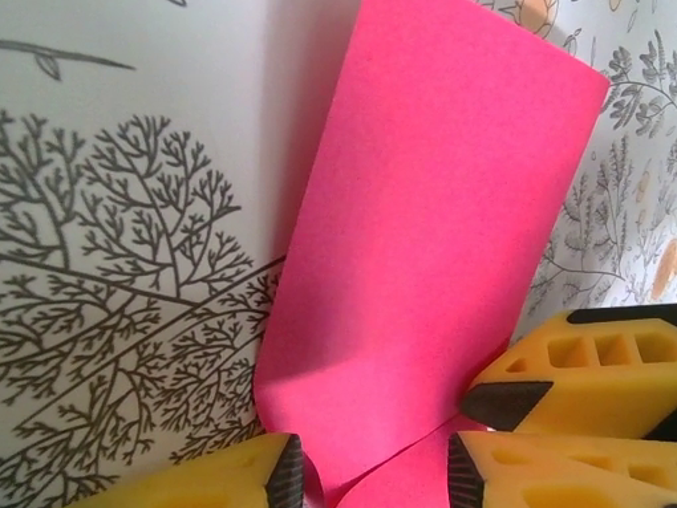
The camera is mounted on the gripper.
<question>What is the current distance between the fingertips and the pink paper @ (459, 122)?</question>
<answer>0.065 m</answer>
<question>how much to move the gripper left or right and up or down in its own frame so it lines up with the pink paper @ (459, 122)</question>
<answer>0.017 m to the right and 0.053 m up</answer>
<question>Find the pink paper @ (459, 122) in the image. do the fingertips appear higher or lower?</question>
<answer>lower</answer>
